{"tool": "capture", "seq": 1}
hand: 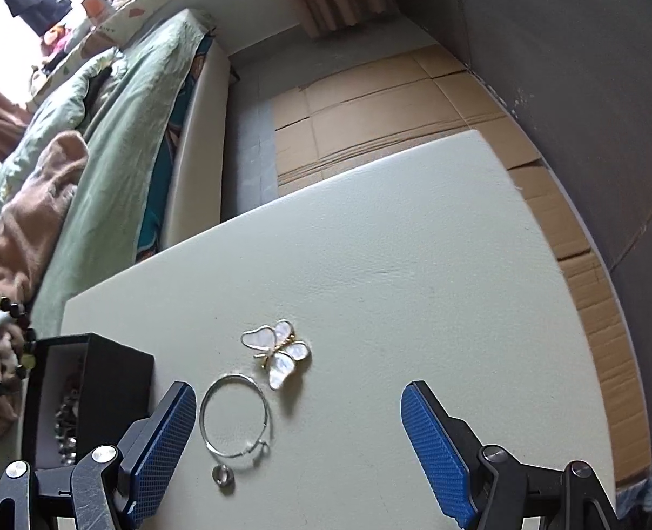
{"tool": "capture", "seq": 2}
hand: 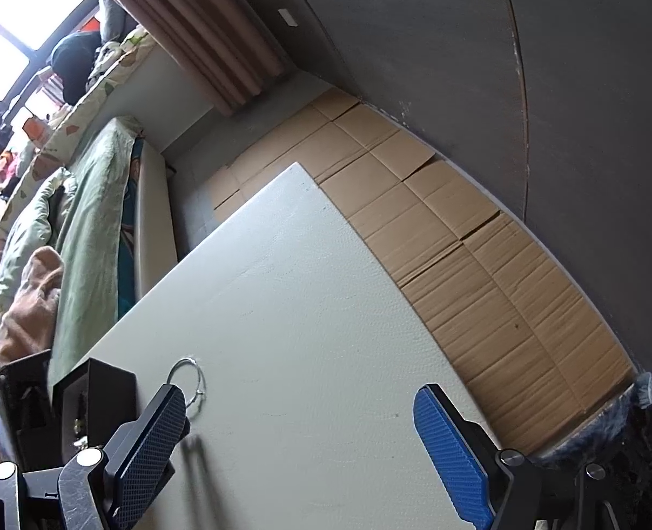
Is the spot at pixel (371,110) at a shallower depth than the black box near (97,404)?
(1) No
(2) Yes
1
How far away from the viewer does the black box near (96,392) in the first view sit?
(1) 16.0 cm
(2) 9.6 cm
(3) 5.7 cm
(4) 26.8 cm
1
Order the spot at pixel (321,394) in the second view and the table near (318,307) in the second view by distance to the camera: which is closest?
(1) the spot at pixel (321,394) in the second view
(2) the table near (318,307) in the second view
1
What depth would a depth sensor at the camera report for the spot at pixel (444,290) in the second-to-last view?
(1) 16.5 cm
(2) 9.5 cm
1
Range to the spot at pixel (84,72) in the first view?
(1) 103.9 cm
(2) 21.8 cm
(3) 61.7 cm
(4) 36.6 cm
3
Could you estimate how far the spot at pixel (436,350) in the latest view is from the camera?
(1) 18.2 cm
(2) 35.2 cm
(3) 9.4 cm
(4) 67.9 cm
1
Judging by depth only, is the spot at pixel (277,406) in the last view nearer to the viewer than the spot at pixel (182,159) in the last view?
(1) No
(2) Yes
2
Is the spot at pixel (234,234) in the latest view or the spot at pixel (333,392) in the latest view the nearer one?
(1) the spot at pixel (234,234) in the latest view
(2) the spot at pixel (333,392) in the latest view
2
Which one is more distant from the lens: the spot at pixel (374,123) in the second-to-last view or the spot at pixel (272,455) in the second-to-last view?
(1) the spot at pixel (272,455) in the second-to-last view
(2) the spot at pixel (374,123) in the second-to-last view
2
